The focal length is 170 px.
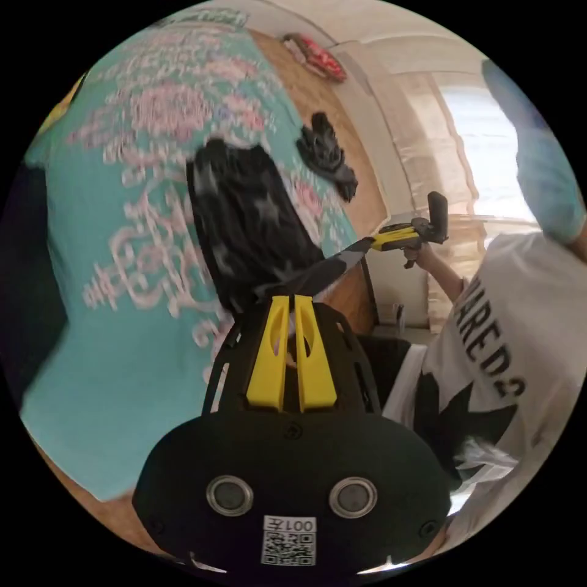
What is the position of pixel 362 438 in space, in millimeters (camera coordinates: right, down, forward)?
(21, 45, 43)

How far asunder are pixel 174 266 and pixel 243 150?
24.6 cm

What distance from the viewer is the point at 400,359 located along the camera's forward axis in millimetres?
301

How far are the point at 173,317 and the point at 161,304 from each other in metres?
0.02

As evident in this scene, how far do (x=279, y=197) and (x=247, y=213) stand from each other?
0.286 feet

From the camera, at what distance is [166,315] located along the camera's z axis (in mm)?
175

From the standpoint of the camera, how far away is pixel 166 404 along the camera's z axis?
0.517ft

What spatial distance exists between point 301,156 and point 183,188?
0.35m

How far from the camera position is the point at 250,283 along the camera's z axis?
24.9 cm

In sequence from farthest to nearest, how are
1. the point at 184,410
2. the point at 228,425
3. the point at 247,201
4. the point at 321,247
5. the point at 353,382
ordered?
the point at 321,247 > the point at 247,201 > the point at 184,410 > the point at 353,382 > the point at 228,425

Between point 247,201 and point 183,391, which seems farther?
point 247,201

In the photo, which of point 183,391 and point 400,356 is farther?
point 400,356

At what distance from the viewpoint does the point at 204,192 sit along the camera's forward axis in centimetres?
20.2

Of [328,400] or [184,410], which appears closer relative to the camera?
[328,400]

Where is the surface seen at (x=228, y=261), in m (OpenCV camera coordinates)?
(-0.096, -0.054, 0.229)

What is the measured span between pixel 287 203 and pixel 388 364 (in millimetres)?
378

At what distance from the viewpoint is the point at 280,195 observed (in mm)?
296

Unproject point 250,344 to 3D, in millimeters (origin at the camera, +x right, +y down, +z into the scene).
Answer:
(-23, 23, 84)

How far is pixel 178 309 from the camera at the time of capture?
0.612 ft

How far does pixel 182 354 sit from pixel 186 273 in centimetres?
10.4

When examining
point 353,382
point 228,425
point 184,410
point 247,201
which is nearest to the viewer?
point 228,425

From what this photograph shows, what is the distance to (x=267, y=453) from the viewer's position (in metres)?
0.04

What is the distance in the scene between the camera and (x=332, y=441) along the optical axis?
0.141 feet
